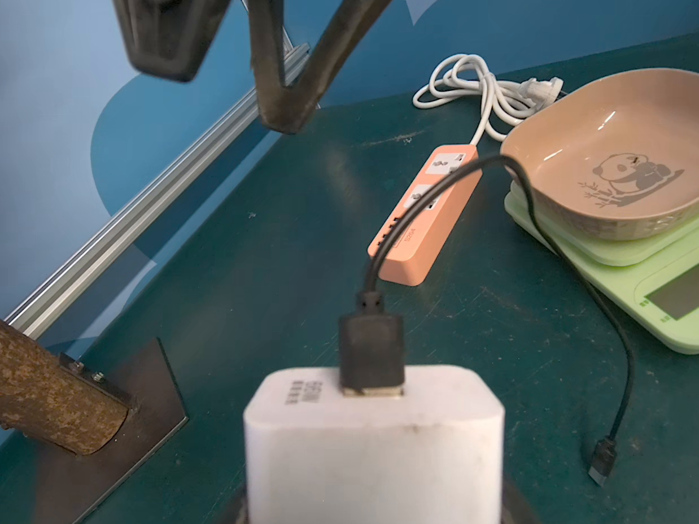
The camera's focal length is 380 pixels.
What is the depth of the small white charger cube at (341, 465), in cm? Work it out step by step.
True size: about 4.4 cm
Endpoints: (246, 465), (501, 465)
Size in the image = 501 - 246 = 255 px
Depth = focal length * true size / size in the image = 380 * 4.4 / 255 = 6.6 cm
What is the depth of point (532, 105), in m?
0.409
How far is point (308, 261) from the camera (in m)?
0.402
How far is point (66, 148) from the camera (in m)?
0.448
